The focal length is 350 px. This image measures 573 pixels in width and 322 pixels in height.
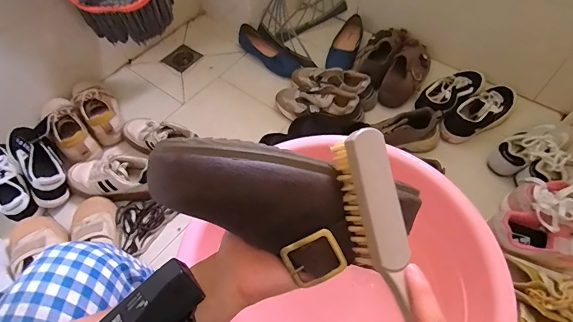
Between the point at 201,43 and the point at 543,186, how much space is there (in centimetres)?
107.2

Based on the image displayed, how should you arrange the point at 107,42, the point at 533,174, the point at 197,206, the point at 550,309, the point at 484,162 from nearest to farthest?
1. the point at 197,206
2. the point at 550,309
3. the point at 533,174
4. the point at 484,162
5. the point at 107,42

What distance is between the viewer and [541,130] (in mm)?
865

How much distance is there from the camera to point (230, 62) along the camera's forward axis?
3.791ft

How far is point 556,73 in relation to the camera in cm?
90.0

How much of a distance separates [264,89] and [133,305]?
0.90 meters

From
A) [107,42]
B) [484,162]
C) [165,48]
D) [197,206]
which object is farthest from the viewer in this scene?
[165,48]

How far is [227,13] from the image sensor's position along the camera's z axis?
119.0 cm

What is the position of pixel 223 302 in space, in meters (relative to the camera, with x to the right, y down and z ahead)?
(-0.050, 0.111, 0.275)

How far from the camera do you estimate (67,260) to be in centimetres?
32.8

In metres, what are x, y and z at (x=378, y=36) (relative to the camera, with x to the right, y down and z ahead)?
(0.289, -0.391, 1.101)

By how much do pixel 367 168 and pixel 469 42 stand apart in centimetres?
99.2

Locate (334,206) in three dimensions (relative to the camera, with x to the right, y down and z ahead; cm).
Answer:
(3.8, 3.6, 27.7)

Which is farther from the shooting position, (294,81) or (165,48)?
(165,48)

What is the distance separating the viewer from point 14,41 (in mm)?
867

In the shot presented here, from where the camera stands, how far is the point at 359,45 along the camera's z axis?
1.13 meters

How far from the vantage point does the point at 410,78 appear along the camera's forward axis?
983 mm

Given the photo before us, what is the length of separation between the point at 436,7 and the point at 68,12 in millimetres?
1041

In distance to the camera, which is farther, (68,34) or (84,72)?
(84,72)

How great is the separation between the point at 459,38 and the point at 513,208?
1.797ft

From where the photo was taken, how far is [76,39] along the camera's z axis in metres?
0.98

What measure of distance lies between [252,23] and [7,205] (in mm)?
863

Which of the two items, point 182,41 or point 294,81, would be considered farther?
point 182,41
